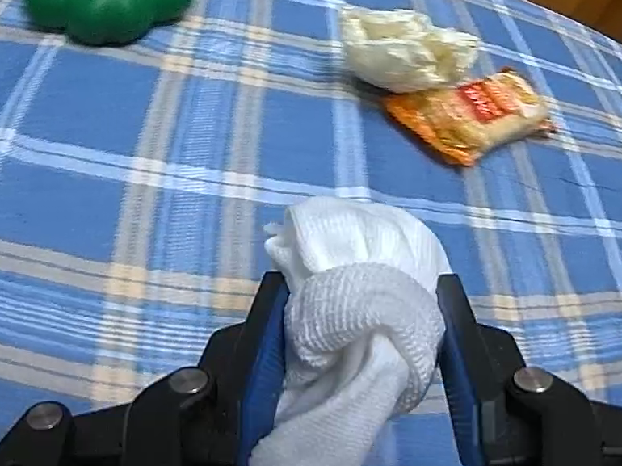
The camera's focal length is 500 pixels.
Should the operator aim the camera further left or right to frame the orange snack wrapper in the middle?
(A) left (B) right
(B) right
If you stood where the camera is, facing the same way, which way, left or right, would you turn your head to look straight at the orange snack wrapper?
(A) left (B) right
(B) right
